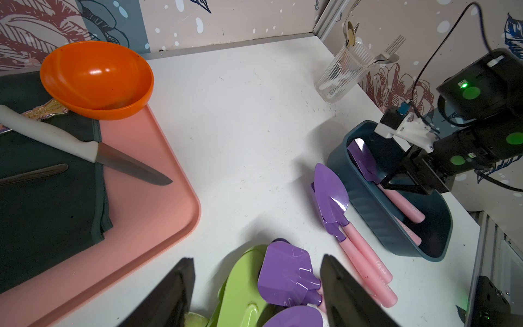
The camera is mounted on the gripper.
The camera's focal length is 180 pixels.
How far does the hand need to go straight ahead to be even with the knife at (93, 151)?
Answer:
about 148 millimeters
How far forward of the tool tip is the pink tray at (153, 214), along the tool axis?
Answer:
about 119 millimeters
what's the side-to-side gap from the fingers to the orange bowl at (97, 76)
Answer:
left by 225 millimeters
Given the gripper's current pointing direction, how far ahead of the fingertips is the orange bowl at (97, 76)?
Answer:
about 215 millimeters
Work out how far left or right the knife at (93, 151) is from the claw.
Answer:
left by 207 millimeters
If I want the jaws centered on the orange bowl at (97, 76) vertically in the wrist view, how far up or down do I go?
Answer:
up by 69 millimeters
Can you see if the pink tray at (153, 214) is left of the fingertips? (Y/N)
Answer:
Y
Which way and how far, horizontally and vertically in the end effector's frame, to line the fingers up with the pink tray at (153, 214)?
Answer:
left by 135 millimeters and down by 77 millimeters
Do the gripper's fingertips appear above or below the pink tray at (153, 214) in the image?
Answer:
below
